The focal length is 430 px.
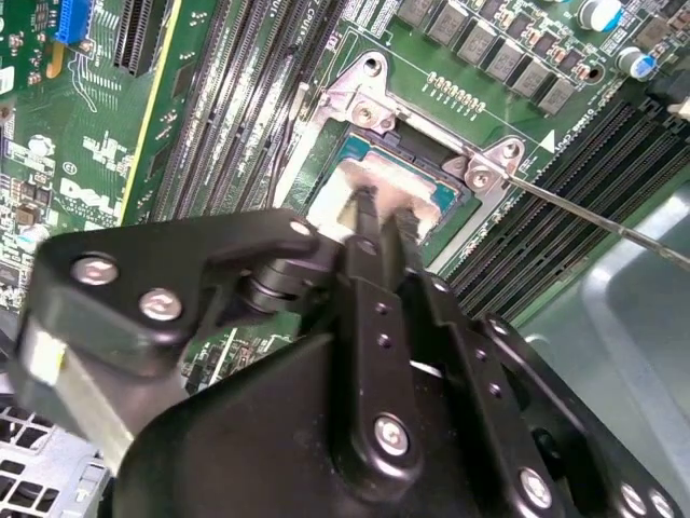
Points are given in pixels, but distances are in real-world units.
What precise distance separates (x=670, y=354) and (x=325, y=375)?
0.126 meters

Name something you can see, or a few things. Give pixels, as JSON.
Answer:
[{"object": "thin wire locking lever", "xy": [604, 221]}]

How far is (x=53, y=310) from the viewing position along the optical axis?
6.3 cm

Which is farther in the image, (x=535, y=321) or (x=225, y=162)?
(x=535, y=321)

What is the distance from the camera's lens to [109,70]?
0.140 m

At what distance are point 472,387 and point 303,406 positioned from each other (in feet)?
0.114

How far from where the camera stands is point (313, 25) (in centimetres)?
12.7

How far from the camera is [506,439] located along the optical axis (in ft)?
0.237

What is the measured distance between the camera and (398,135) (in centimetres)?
14.6

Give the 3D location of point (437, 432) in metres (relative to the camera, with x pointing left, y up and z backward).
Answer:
(-0.017, -0.032, -0.077)

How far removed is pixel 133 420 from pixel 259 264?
0.158 ft

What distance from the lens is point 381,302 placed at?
0.092m

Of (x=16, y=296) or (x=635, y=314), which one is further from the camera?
(x=16, y=296)

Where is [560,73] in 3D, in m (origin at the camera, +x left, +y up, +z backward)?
(-0.068, 0.057, -0.132)

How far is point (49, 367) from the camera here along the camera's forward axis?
0.223 feet

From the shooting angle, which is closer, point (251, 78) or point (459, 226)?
point (251, 78)

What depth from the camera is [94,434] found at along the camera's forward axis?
6.4 centimetres

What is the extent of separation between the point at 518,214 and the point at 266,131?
98 mm
